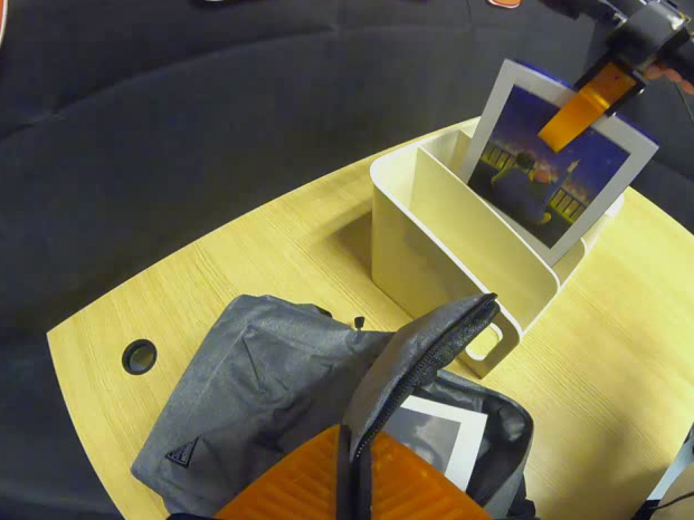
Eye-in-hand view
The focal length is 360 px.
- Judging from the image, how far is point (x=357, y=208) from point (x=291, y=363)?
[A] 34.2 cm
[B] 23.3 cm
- A
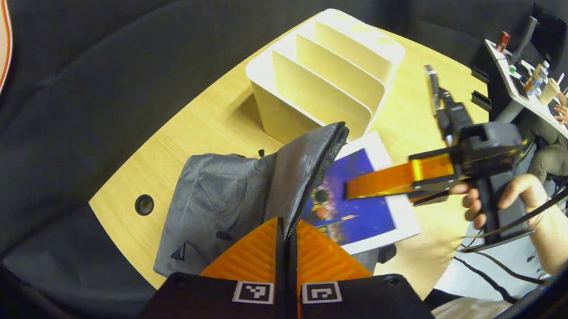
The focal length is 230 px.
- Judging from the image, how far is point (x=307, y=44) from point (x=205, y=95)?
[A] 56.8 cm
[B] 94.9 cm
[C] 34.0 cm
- C
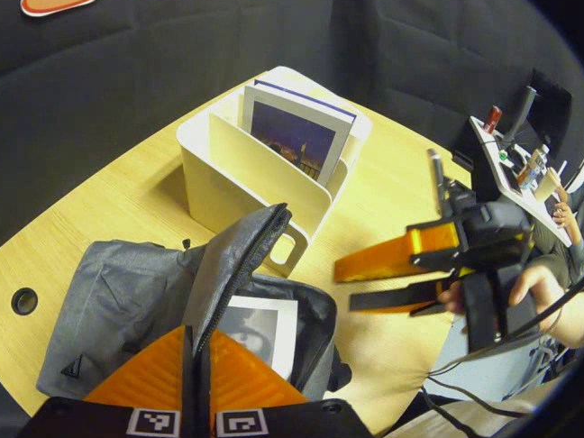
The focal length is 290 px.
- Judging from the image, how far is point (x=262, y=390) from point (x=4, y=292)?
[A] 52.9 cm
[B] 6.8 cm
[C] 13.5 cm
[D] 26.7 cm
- A
